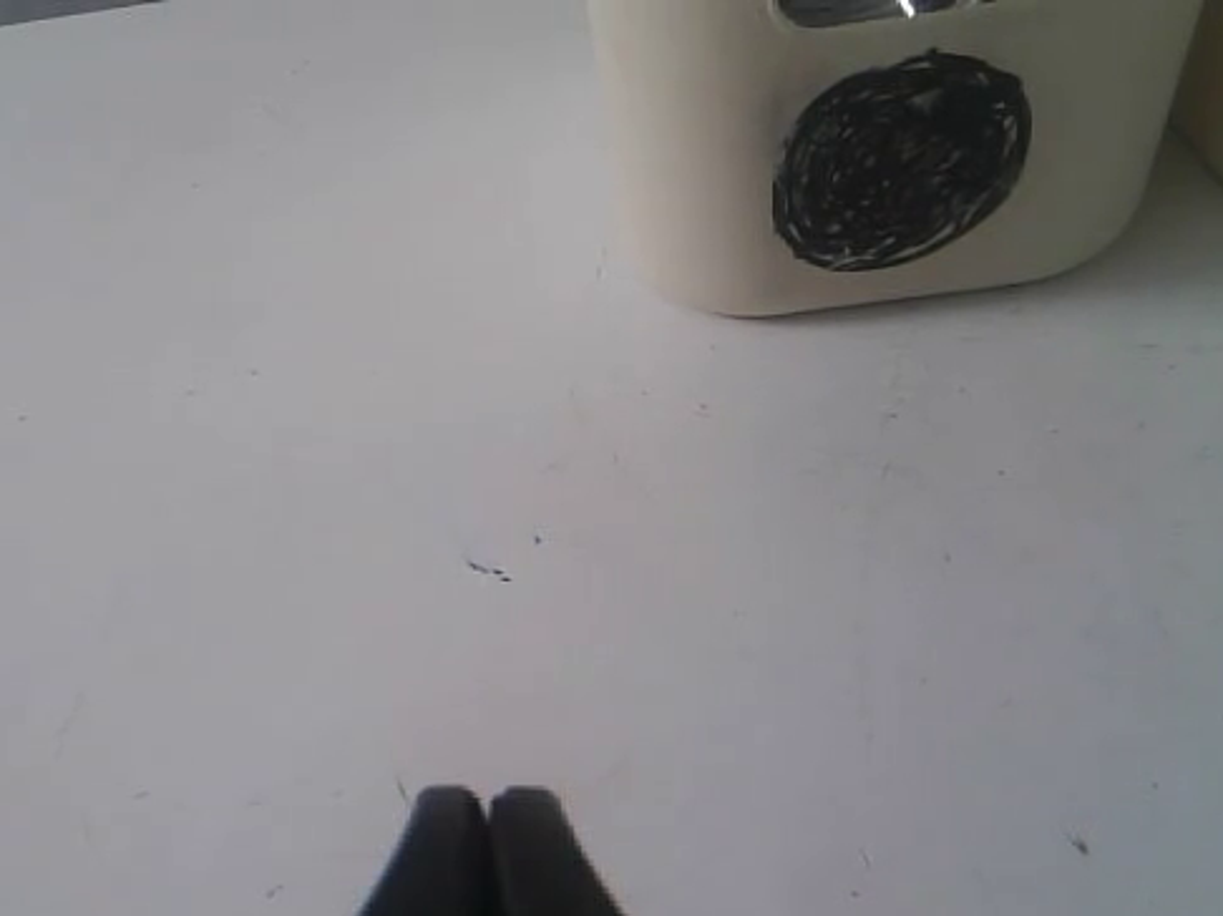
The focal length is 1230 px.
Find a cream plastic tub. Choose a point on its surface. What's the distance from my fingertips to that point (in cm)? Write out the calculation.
Where the fingertips would meet: pixel (485, 878), depth ≈ 12.0 cm
Cream plastic tub: pixel (957, 149), depth ≈ 32.6 cm
Forward = object depth − fingertip depth = 32.6 − 12.0 = 20.6 cm
Right of the fingertips ≈ 12.6 cm
Down from the fingertips ≈ -13.6 cm
Distance = √(forward² + right² + down²) = √(20.6² + 12.6² + (-13.6)²) = 27.7 cm
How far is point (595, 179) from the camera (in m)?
0.45
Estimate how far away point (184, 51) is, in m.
0.60
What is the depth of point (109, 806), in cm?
28.3
